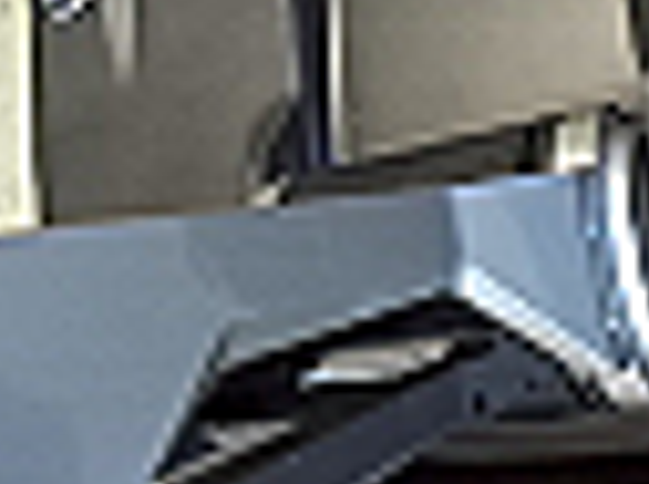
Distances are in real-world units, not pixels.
### Any idea how far the point at x=15, y=427 is from the point at x=643, y=66? Tell me briefly.
That's roughly 33.5 cm.

### Which is closer: the point at x=180, y=128, the point at x=15, y=427? Tell me briefly.
Looks like the point at x=15, y=427.

### Q: distance between the point at x=128, y=15 and the point at x=118, y=365? Tell me briefly.
About 47.7 cm, straight-line.

### Estimate the camera's range to the point at x=46, y=242. Tell me briefly.
The depth is 15.7 cm.

### Need the closer of the point at x=128, y=15 and the point at x=66, y=252 to the camera. Tell me briefly.
The point at x=66, y=252, I think.

### Say whether the point at x=118, y=365 is located less than 7 cm from the camera that shot this.
nope

### Say how far the point at x=46, y=242 is from the point at x=66, y=252. Tell me briefly.
Around 0.4 cm, point to point.

